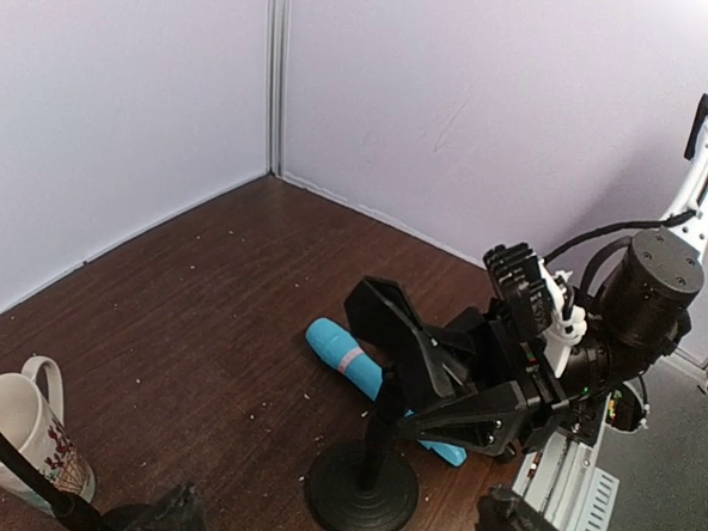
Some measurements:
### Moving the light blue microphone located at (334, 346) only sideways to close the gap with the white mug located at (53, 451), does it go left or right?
left

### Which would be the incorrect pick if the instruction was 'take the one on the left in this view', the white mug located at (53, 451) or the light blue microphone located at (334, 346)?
the light blue microphone

